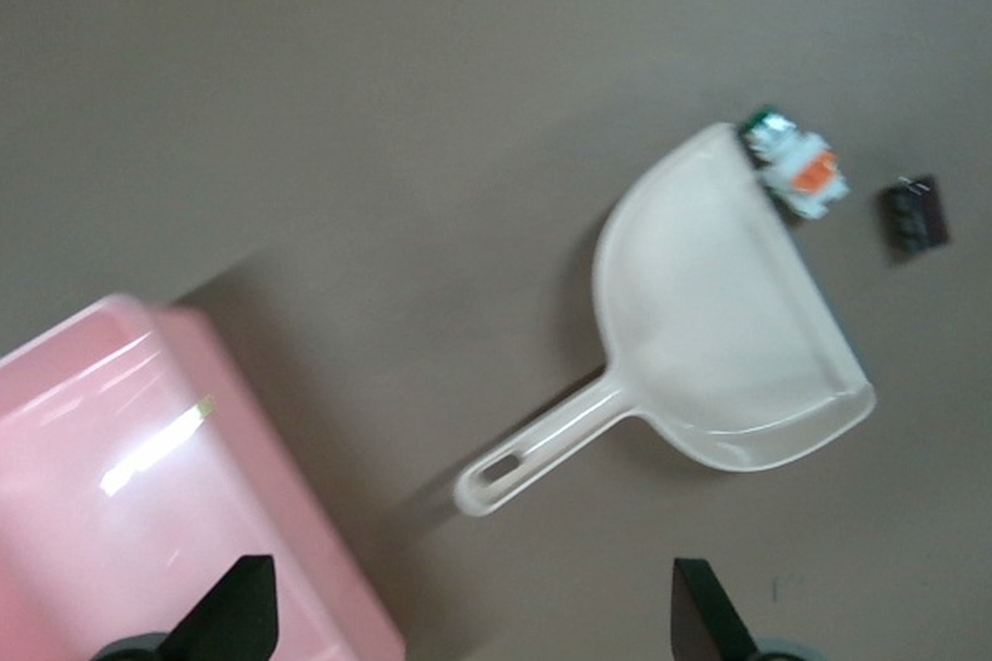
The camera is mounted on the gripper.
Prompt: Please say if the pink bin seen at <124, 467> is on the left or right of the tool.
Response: left

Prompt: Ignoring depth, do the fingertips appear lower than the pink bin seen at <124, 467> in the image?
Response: yes

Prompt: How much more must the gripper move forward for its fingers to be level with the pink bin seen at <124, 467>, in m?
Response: about 0.312 meters

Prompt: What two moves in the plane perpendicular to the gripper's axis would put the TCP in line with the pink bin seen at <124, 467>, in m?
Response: left: 0.273 meters / down: 0.054 meters

